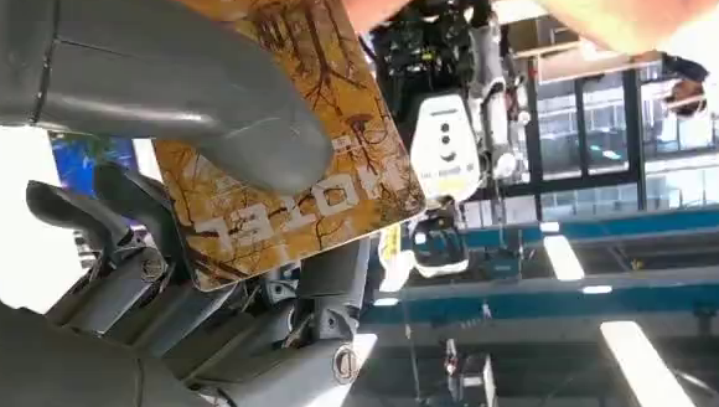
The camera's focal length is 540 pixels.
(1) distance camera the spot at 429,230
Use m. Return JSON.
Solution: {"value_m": 2.148}
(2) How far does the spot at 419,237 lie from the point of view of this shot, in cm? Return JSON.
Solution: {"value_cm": 216.6}
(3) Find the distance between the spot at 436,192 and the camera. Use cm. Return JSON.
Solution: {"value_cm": 195.2}
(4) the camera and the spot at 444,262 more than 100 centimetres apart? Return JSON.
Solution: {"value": true}
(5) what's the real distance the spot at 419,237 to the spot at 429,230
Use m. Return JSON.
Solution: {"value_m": 0.051}
